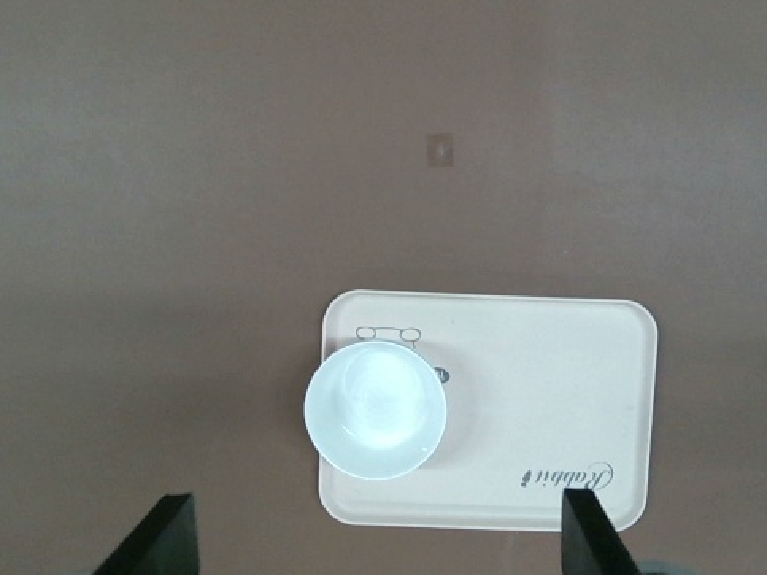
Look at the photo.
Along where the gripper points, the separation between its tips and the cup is 384 mm.
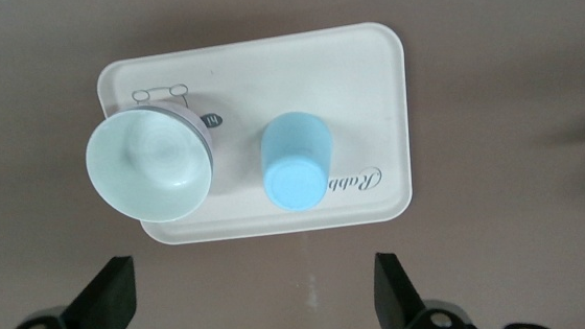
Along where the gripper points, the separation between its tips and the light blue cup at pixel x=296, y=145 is 197 mm.
